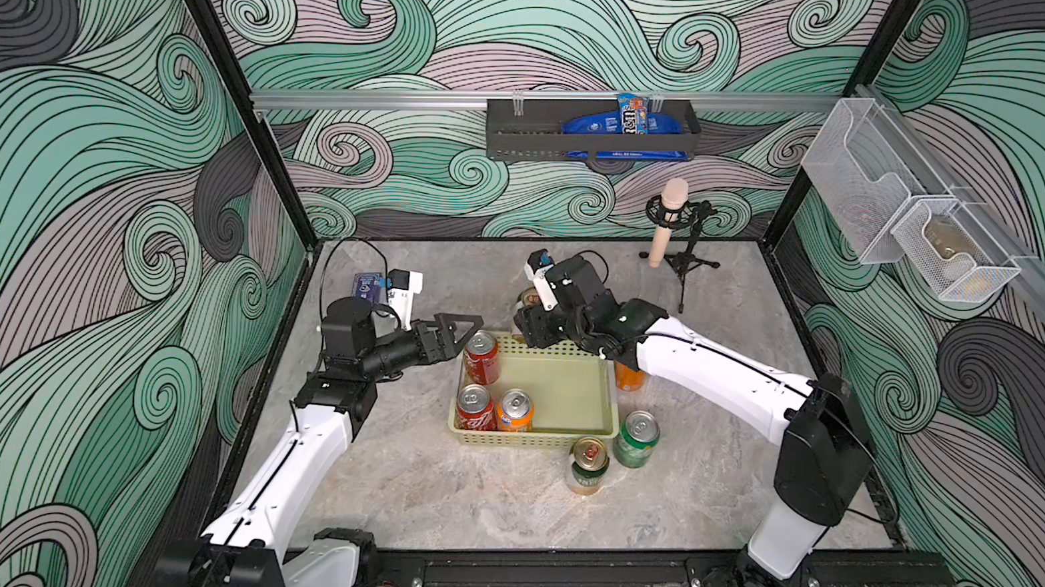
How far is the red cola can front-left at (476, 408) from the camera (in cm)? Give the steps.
Real size: about 8.2 cm
Endpoints: (476, 383), (476, 432)
Size in pixels = 432 - 383 = 49 px
Focal length: about 480 px
Distance = focal length * real size / size in pixels = 480 * 8.2 / 49 = 80.3 cm
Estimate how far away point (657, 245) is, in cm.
103.9
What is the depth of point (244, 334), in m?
0.991
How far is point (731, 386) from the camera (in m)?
0.507
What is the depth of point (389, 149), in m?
1.089
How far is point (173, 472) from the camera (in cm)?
78.8
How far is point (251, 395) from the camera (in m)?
1.009
